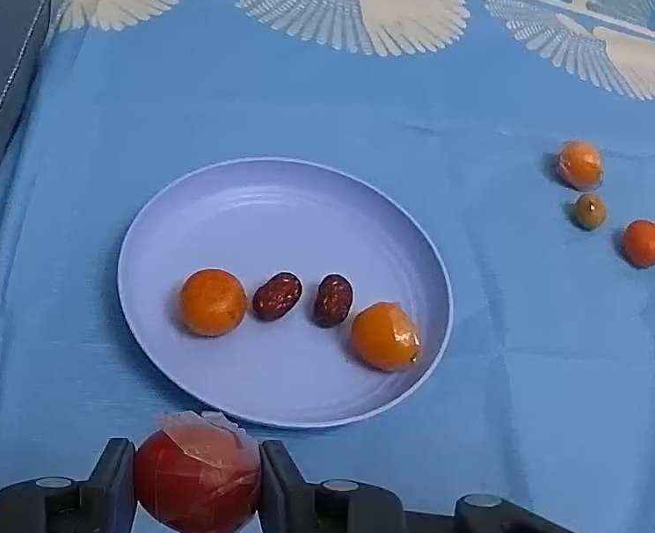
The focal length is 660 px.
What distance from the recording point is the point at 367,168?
1.641 ft

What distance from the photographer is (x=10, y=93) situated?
1.459ft

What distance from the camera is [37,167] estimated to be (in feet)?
1.381

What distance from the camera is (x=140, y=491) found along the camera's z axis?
12.6 centimetres

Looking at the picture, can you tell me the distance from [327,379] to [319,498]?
261 mm

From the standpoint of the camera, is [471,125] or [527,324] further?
[471,125]

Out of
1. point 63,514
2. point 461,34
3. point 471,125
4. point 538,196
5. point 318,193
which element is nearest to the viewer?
point 63,514

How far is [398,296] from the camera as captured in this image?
0.409 metres

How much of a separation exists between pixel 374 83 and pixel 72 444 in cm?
40.7

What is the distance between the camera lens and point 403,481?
1.109 feet

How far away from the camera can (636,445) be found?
37.8 cm

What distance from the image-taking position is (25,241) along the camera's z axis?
1.246 ft

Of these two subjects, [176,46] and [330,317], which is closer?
[330,317]

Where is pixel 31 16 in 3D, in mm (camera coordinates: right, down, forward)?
(-245, -220, 490)

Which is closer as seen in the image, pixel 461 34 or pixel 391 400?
pixel 391 400

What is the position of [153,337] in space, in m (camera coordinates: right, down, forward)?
(-0.096, 0.039, 0.352)

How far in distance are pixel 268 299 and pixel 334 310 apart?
0.039m

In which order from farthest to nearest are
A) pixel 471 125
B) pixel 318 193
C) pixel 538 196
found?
pixel 471 125
pixel 538 196
pixel 318 193

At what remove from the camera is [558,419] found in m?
0.381

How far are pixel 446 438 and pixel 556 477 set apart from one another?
7.3cm

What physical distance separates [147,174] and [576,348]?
0.321 m

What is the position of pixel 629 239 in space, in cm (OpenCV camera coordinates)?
(24.5, -2.3, 48.5)

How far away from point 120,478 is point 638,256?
47.0 cm
